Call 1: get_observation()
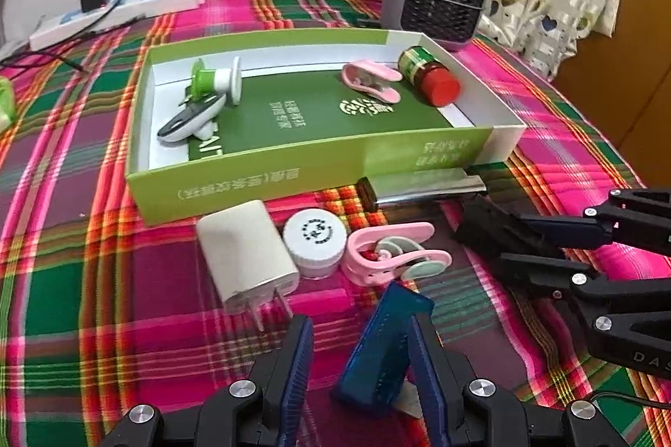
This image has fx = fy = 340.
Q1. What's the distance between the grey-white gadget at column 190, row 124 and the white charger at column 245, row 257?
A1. 3.6 inches

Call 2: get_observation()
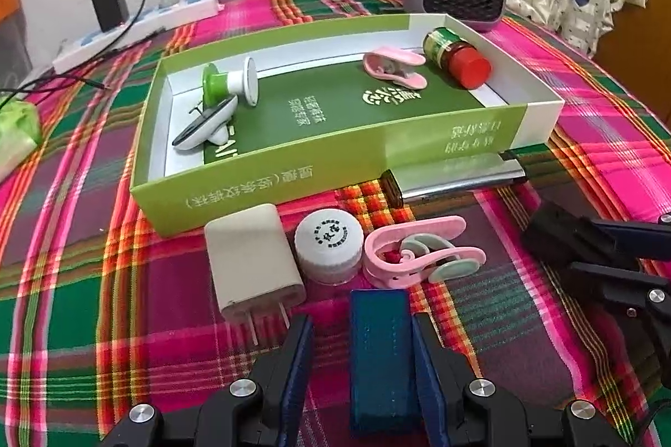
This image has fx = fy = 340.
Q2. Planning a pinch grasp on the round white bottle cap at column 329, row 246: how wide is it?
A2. 1.0 inches

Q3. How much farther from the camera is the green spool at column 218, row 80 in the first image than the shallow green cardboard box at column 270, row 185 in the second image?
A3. 1.7 inches

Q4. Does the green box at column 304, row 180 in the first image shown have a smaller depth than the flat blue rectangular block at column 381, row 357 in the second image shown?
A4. No

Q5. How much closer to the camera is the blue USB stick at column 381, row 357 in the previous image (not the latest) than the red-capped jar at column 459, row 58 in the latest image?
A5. 3.6 inches

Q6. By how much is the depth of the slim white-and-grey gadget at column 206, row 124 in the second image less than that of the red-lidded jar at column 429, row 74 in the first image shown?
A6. 3.0 inches

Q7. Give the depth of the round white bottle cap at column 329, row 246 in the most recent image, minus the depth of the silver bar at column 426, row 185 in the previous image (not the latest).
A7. -2.3 inches

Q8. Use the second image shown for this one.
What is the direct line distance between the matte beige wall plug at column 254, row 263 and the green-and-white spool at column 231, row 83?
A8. 5.2 inches

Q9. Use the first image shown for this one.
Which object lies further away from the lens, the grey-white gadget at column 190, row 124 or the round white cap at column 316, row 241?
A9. The grey-white gadget

